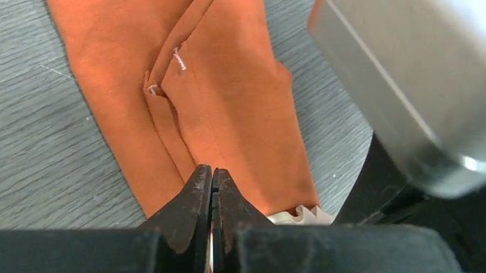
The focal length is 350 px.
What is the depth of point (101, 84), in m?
0.153
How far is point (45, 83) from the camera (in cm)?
14.9
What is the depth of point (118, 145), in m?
0.158
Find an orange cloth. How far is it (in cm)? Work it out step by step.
Pixel: (154, 0)
Edges: (83, 92), (269, 41)
Apparent size = sqrt((269 - 83)**2 + (92 - 41)**2) = 193 px
Actual size ~ 8.8 cm
Distance from the camera = focal length * actual size / apparent size = 350 * 8.8 / 193 = 16.0 cm
